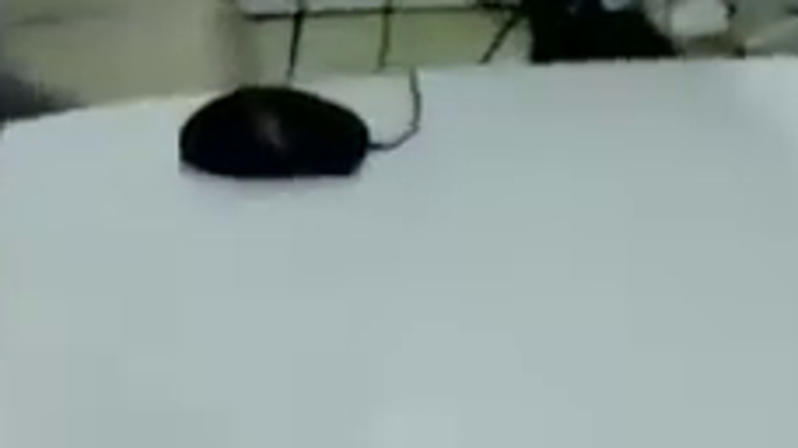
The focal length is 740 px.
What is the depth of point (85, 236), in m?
0.39
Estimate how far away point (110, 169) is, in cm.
43.3
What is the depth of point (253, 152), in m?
0.43
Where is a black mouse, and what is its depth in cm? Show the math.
Pixel: (257, 131)
Endpoints: (180, 133), (369, 133)
Apparent span = 369 − 180 = 189 px
Real span ≈ 11.5 cm
Depth = focal length × real span ÷ apparent span = 740 × 11.5 ÷ 189 = 45.0 cm
